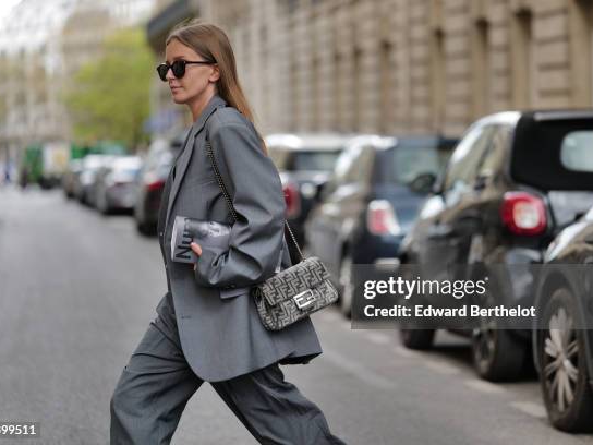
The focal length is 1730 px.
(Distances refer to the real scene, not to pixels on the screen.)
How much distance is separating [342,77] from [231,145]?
125ft

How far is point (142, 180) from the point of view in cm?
3154

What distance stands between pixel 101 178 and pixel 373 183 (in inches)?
1187

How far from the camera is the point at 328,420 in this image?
8.83 meters

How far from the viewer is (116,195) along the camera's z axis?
135ft

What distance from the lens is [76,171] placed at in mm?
62132

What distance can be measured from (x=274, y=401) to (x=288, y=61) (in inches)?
1803

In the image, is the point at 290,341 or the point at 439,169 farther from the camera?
the point at 439,169

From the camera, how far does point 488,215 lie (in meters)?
10.5

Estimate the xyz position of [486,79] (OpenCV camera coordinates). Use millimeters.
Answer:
(3311, -2495, 30136)

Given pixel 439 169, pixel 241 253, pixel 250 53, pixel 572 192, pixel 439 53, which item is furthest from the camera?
pixel 250 53

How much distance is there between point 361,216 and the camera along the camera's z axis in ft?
48.3

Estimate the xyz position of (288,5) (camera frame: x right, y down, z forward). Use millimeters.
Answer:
(-242, -6408, 51249)

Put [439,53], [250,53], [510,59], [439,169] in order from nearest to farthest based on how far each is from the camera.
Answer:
[439,169]
[510,59]
[439,53]
[250,53]

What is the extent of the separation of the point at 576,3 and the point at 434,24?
30.5 ft

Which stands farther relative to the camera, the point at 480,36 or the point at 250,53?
the point at 250,53

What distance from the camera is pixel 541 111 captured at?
1054 cm

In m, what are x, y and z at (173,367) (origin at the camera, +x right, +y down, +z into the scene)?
(-0.39, 0.45, 5.45)

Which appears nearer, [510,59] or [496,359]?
[496,359]

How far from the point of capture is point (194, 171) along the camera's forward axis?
5.42m

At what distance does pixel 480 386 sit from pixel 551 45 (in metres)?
15.2

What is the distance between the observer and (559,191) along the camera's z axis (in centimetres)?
1010

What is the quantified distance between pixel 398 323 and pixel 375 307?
480cm
